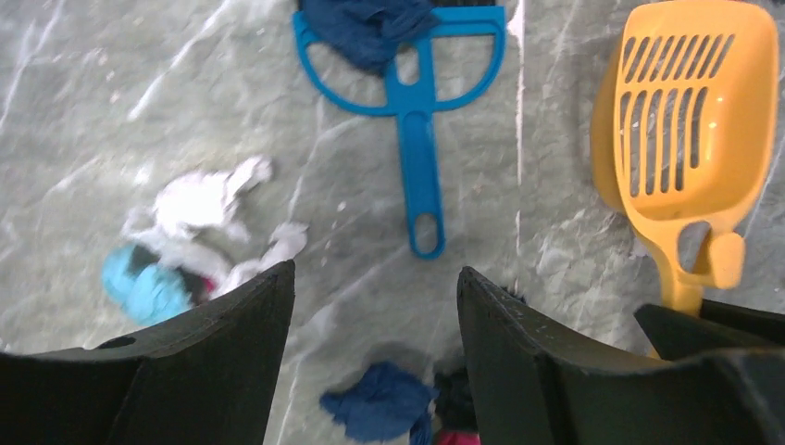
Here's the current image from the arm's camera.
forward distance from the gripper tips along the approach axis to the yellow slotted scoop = 11.1 cm
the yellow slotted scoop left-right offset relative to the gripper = right by 16.8 cm
